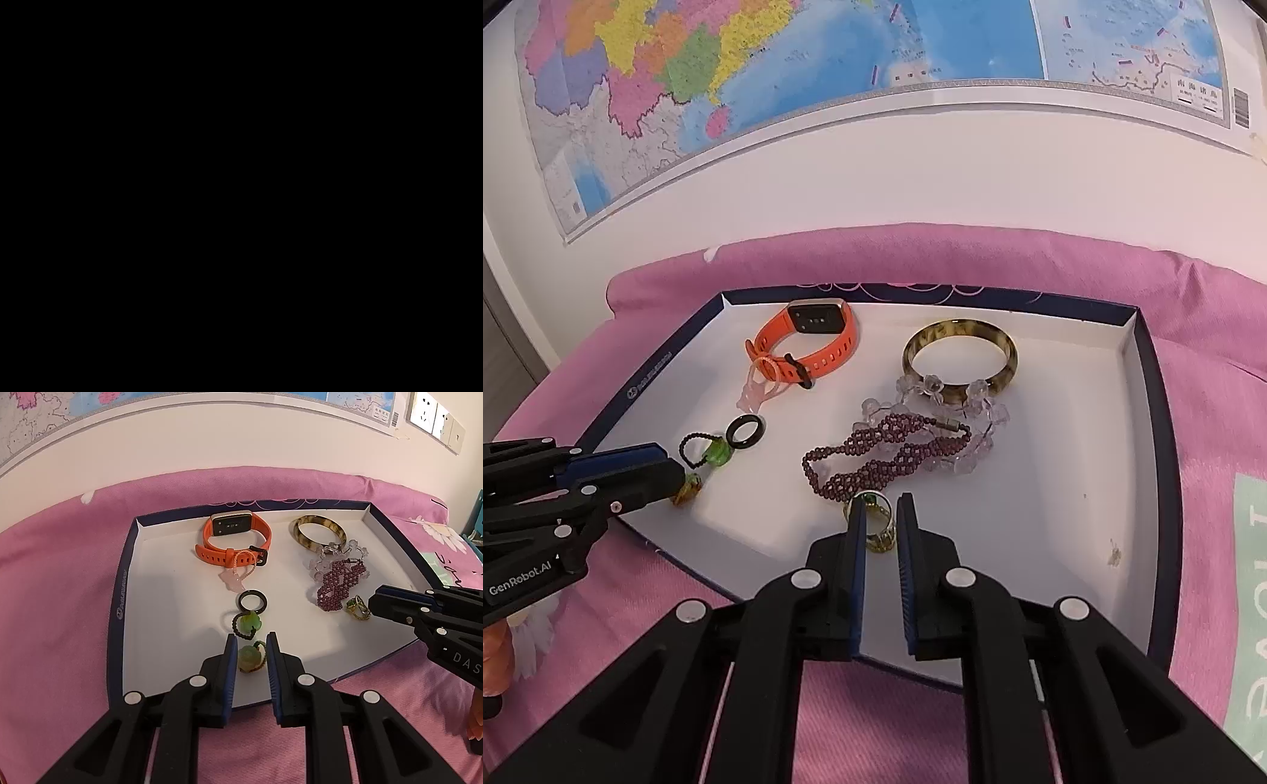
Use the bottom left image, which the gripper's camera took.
What distance separates the pale green pendant at (250, 658) from point (181, 629), in mm?
around 55 millimeters
Depth reading at the orange watch at (233, 534), in mm?
around 219 millimeters
Based on this photo, what's the distance between the orange watch at (233, 534) and point (108, 465), in mm?
around 200 millimeters
how far is it point (397, 440) to point (266, 575)
(Unit: mm)
around 363 millimeters
Distance of point (195, 516) relative to point (110, 531), in mm?
around 127 millimeters
Along the viewing direction, how far away is point (108, 465), in mm?
around 210 millimeters
Say the depth of the pale green pendant at (250, 658). (Unit: mm)
around 132 millimeters
